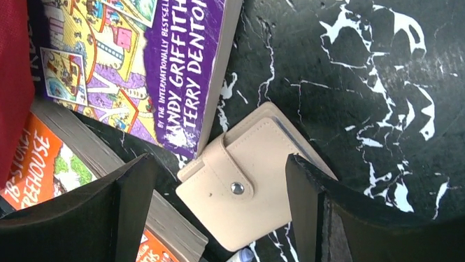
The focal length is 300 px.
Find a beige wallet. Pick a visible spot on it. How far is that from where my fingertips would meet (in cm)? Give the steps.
Where the fingertips would meet: pixel (218, 161), depth ≈ 14.9 cm
Beige wallet: pixel (233, 192), depth ≈ 21.6 cm
Ahead = object depth − fingertip depth = 21.6 − 14.9 = 6.7 cm
Right of the fingertips ≈ 0.7 cm
Down from the fingertips ≈ 3.0 cm
Distance = √(ahead² + right² + down²) = √(6.7² + 0.7² + 3.0²) = 7.4 cm
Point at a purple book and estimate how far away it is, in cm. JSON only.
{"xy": [134, 13], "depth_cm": 18.7}
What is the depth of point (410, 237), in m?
0.047
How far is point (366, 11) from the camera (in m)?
0.170
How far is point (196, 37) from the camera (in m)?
0.178
